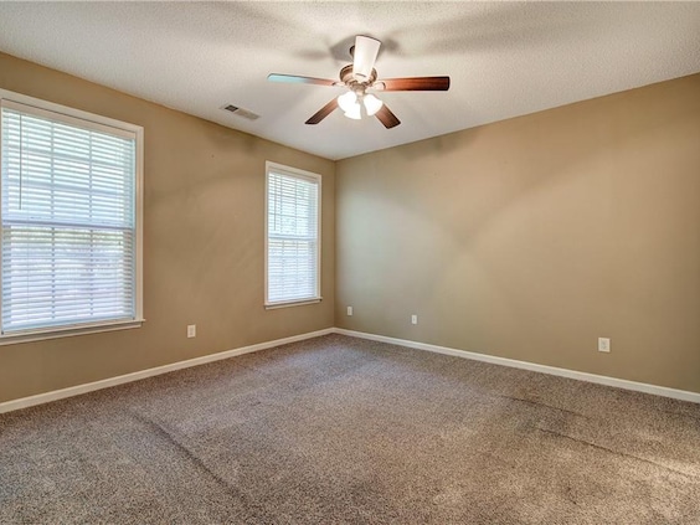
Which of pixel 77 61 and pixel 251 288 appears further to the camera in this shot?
pixel 251 288

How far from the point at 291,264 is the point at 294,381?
1902mm

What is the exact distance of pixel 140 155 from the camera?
10.9 ft

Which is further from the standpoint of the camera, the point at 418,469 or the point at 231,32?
the point at 231,32

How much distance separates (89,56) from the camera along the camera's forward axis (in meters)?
2.65

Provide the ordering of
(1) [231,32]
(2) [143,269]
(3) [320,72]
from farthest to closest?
(2) [143,269]
(3) [320,72]
(1) [231,32]

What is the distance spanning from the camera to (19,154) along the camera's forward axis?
2672mm

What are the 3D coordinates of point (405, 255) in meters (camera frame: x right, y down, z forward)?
(0.73, -0.10, 4.56)

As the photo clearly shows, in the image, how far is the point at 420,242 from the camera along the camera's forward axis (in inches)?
174

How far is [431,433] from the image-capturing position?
2312 mm

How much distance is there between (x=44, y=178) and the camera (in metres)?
2.78

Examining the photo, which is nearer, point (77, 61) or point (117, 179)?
point (77, 61)

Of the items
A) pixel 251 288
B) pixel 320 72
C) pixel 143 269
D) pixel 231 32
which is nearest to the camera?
pixel 231 32

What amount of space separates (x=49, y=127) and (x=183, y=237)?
4.42 feet

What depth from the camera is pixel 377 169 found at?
483cm

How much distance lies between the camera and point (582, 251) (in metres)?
3.29

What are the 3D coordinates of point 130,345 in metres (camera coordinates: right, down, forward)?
(-2.03, 0.77, 3.28)

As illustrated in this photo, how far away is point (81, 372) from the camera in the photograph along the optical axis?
118 inches

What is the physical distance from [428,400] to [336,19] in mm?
2831

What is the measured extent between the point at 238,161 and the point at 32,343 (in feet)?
8.40

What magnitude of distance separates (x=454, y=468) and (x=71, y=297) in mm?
3183

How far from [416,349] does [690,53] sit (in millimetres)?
3609

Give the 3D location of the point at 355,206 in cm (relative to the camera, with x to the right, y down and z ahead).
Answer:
(9, -82, 510)
